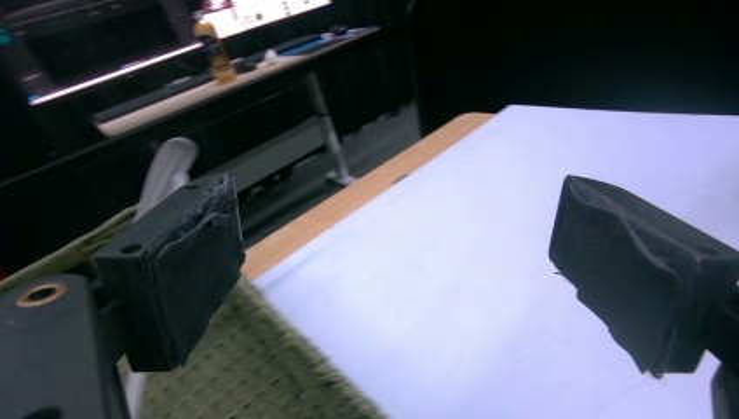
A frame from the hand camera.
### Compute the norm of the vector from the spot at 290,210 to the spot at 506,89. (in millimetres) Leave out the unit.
1172

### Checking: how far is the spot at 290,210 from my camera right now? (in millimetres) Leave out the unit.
1886

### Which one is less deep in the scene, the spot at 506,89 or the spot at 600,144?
spot at 600,144

